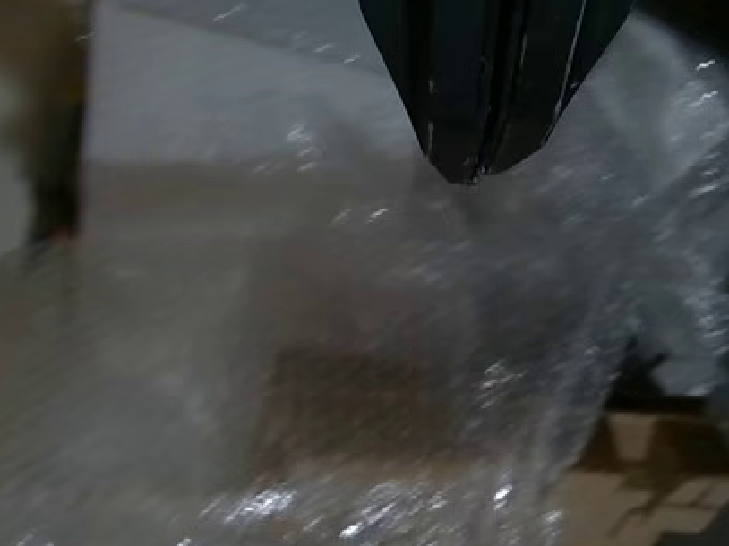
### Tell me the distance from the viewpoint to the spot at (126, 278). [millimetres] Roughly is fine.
Looks like 444 mm.

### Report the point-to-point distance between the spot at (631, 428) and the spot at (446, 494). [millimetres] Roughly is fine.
They're about 151 mm apart.

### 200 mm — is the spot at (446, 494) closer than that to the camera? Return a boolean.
False

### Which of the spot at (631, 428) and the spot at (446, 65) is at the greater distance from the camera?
Farther: the spot at (631, 428)

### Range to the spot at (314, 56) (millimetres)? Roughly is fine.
Estimated at 442 mm.

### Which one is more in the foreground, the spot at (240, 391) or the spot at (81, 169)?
The spot at (240, 391) is nearer.

